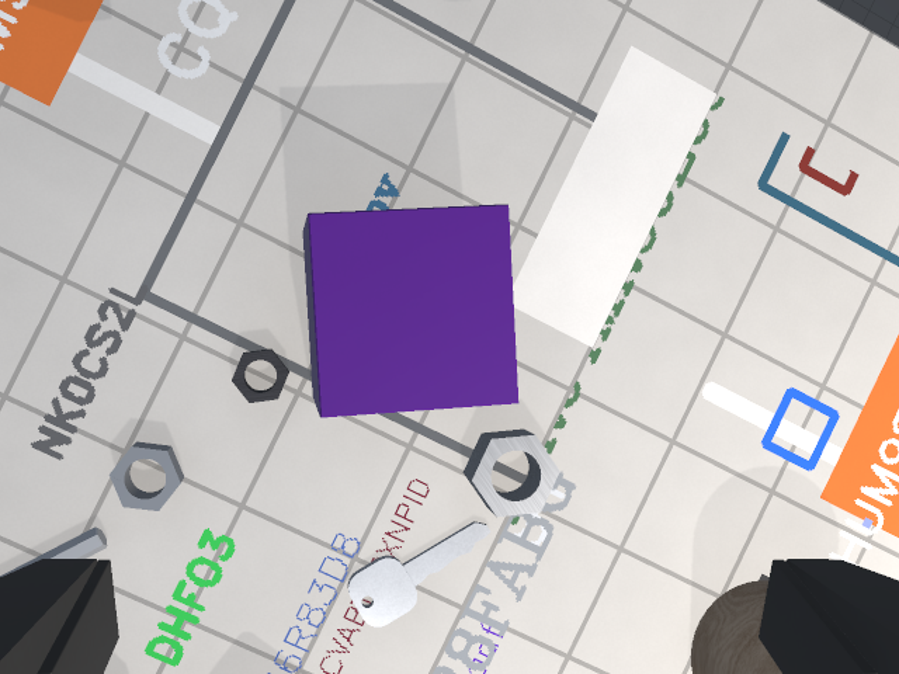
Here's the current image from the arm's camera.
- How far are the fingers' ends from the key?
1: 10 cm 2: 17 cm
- 2
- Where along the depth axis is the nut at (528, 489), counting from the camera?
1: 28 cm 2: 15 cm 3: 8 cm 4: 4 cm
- 1
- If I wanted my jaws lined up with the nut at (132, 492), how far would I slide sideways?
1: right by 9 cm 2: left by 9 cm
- 2
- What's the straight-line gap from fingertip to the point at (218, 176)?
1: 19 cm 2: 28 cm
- 1
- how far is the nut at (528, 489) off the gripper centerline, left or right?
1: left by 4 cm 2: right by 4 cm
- 2
